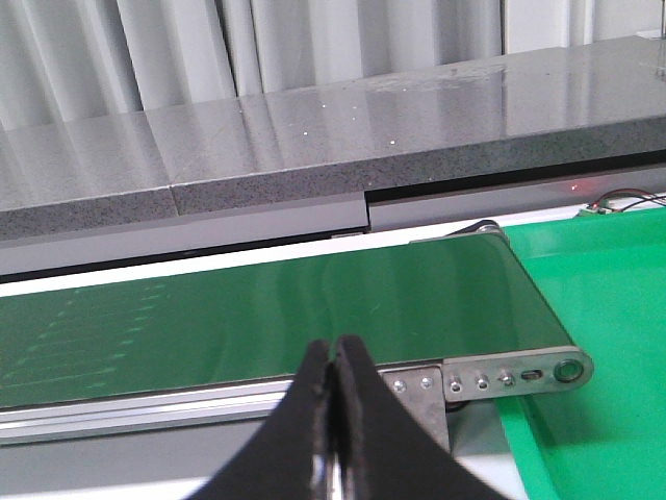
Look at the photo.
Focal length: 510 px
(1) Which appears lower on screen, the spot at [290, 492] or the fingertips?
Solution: the spot at [290, 492]
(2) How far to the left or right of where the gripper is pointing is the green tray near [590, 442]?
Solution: 6.0 in to the right
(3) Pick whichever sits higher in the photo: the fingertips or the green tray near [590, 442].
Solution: the fingertips
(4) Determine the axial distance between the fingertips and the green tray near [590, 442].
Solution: 5.9 in
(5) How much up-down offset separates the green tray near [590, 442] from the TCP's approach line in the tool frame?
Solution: 6.0 in down
